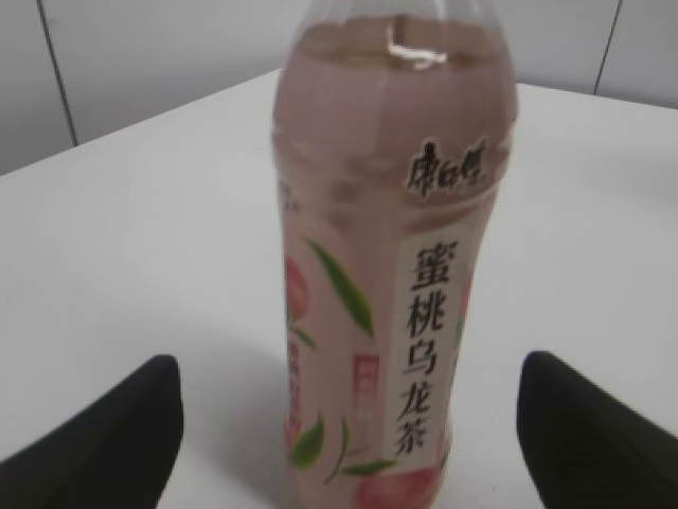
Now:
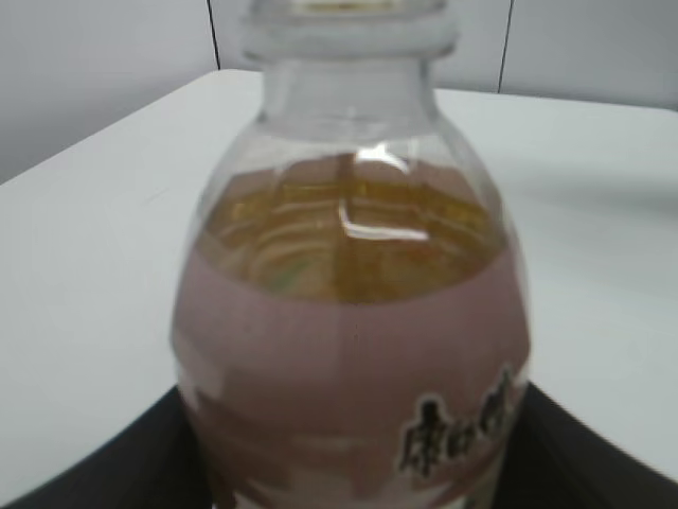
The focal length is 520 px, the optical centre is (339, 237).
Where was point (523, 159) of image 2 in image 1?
[605, 150]
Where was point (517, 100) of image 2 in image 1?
[609, 100]
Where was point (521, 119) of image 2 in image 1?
[610, 117]
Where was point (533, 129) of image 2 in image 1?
[620, 127]
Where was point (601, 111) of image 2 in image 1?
out of view
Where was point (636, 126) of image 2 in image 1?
out of view
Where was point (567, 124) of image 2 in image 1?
[657, 125]
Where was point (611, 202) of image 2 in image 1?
out of view
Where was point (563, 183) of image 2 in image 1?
[642, 174]
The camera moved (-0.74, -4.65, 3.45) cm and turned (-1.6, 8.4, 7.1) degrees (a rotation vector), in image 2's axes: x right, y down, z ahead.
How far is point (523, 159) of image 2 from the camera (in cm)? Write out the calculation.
In image 1: (605, 150)
Lens distortion: small
With the camera's turn undone = (605, 150) rotated by (1.6, -8.4, -7.1) degrees = (504, 115)
Disparity in y = 115 - 159 = -44 px
Pixels from centre = 115 - 237 = -122 px
Depth = (focal length * move down - pixels from centre * move ahead) / disparity = (520 * (-4.65) - (-122) * 3.45) / (-44) = (-2418 - (-420.9)) / (-44) = -1997.1 / (-44) = 45.4 cm
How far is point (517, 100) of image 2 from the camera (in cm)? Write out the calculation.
In image 1: (609, 100)
Lens distortion: small
With the camera's turn undone = (609, 100) rotated by (1.6, -8.4, -7.1) degrees = (502, 67)
Disparity in y = 67 - 100 = -33 px
Pixels from centre = 67 - 237 = -170 px
Depth = (focal length * move down - pixels from centre * move ahead) / disparity = (520 * (-4.65) - (-170) * 3.45) / (-33) = (-2418 - (-586.5)) / (-33) = -1831.5 / (-33) = 55.5 cm
